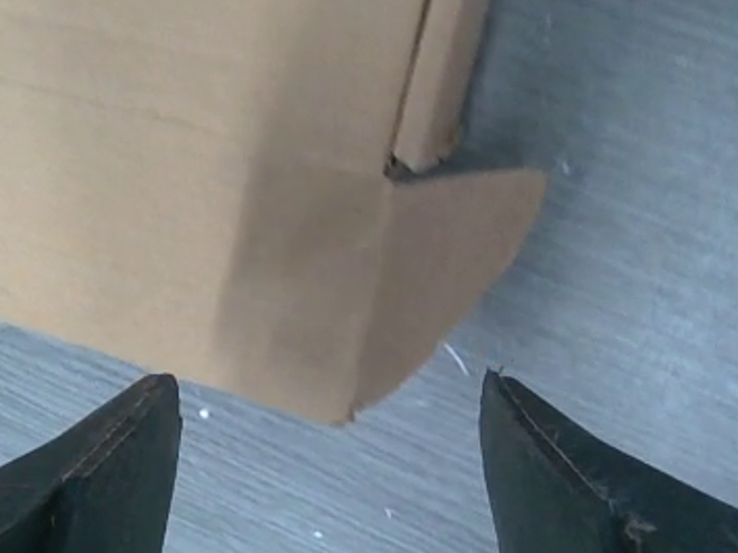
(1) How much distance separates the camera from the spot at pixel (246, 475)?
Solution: around 0.242 m
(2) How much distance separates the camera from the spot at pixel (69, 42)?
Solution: around 0.152 m
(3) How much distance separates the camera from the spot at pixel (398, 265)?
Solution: around 0.160 m
